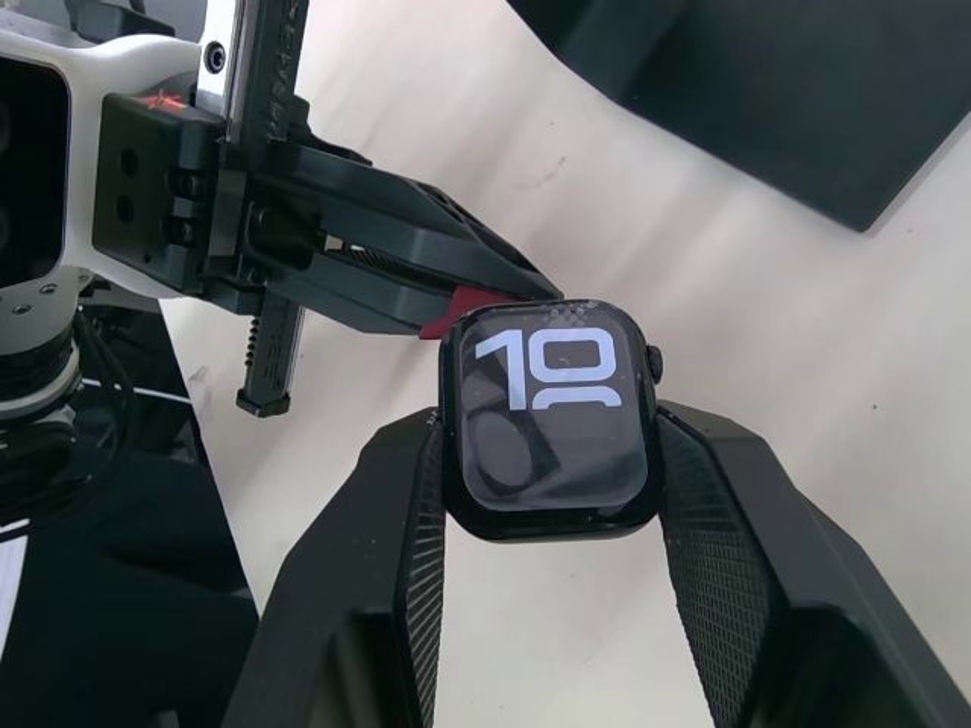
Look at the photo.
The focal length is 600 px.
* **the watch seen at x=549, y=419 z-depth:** 9.3 cm
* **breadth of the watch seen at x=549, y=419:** 3.3 cm
